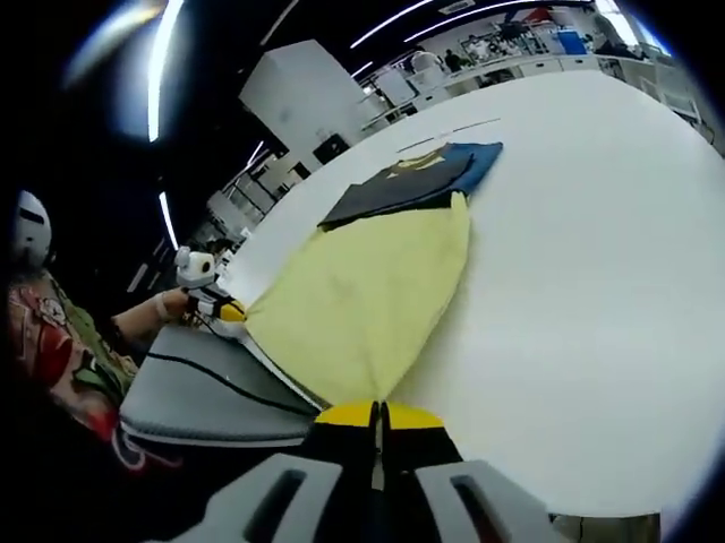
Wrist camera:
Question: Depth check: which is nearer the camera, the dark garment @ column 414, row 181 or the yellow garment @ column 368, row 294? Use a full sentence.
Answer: Between the dark garment @ column 414, row 181 and the yellow garment @ column 368, row 294, the one more in the foreground is the yellow garment.

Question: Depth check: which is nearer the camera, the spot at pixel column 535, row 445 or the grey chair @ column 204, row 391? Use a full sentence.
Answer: Between the spot at pixel column 535, row 445 and the grey chair @ column 204, row 391, the one more in the foreground is the spot at pixel column 535, row 445.

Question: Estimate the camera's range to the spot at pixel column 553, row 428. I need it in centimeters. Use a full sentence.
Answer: The estimated depth of the spot at pixel column 553, row 428 from the camera is 7.5 cm.

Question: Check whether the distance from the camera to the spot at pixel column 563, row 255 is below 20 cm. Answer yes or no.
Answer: yes

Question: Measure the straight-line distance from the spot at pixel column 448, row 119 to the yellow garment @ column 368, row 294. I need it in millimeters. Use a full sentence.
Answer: Taking depth into account, the spot at pixel column 448, row 119 and the yellow garment @ column 368, row 294 are 609 mm apart.

